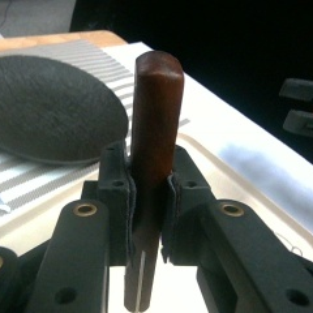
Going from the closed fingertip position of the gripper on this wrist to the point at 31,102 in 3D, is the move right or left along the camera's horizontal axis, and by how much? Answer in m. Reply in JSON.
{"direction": "left", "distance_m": 0.152}

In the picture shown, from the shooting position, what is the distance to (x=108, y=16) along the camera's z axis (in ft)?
4.628

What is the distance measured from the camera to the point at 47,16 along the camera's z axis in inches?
80.02

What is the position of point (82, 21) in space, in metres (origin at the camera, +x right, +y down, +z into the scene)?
(-0.402, -0.738, 1.500)

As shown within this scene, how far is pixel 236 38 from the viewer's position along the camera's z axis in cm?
104.2

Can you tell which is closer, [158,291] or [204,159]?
[158,291]

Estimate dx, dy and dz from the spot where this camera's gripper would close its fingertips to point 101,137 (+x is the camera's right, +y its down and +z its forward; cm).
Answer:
(-6.2, -3.1, 23.4)

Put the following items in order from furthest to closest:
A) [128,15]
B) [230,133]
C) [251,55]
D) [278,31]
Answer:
[128,15] > [251,55] > [278,31] > [230,133]

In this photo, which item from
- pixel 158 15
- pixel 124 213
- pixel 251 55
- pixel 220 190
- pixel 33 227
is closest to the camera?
pixel 124 213

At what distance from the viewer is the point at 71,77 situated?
1.334ft

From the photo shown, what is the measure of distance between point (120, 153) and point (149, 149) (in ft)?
0.068

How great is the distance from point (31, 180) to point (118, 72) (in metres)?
0.304

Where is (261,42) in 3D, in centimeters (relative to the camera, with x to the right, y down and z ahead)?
(34.2, -37.9, 99.6)

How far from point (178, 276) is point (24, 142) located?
0.207 m

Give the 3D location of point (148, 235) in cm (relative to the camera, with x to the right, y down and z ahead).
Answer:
(-0.3, 2.6, 9.4)

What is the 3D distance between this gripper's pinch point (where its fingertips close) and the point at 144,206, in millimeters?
26

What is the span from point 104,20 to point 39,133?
131.2cm

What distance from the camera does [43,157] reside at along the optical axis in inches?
10.86

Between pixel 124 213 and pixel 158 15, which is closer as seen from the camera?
pixel 124 213

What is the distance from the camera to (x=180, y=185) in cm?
8.2

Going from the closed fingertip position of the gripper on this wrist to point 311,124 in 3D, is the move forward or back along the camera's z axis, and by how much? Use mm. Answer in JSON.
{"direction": "forward", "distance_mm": 218}

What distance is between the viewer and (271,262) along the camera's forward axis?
58 millimetres

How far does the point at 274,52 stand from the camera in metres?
0.979

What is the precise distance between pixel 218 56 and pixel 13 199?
3.287 feet

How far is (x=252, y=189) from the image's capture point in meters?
0.419

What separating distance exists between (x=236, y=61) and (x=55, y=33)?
4.595 ft

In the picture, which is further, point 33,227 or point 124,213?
point 33,227
